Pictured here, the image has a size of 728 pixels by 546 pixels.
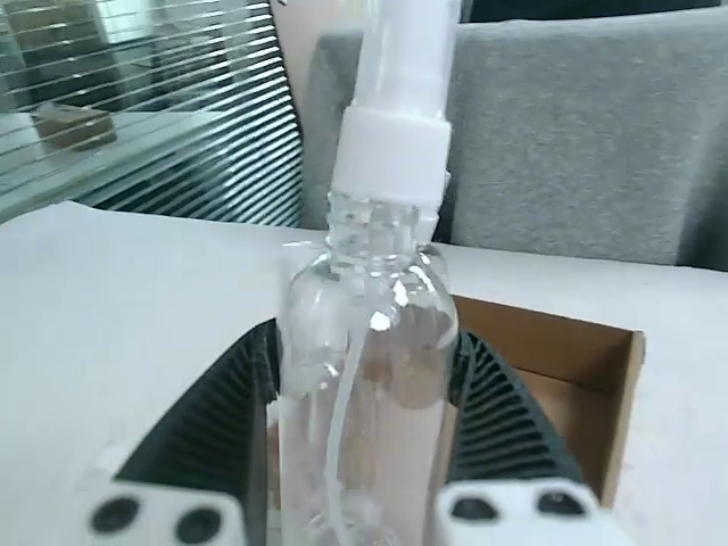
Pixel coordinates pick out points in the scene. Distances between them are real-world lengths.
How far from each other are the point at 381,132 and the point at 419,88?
0.034 feet

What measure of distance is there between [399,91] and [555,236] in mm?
365

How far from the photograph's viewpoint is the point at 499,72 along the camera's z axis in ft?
1.256

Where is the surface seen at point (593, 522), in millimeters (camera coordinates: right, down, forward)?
(30, 35, 72)

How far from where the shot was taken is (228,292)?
50.2 cm

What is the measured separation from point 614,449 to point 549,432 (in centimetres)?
15.8

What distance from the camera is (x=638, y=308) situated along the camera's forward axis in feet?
1.297

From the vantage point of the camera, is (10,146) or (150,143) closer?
(10,146)

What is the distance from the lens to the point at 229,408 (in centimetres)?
9.7

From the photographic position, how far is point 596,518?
0.239 feet

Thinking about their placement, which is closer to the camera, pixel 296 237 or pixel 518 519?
pixel 518 519

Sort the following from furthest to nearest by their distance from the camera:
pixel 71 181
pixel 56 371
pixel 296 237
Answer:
pixel 71 181 → pixel 296 237 → pixel 56 371

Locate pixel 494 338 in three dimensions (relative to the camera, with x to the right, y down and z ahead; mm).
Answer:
(77, 42, 331)

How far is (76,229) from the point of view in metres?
0.701

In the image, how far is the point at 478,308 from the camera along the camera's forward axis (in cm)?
32.4

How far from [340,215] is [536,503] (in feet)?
0.195

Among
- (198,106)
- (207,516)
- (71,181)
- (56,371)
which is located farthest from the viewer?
(198,106)

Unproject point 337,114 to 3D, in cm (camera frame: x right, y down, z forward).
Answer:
(-3.6, -15.1, 48.7)

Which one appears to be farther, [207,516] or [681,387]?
[681,387]

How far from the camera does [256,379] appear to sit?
10.6 centimetres

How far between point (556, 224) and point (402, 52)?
0.360 m

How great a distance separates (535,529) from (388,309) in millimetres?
46

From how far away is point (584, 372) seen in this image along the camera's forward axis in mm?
311
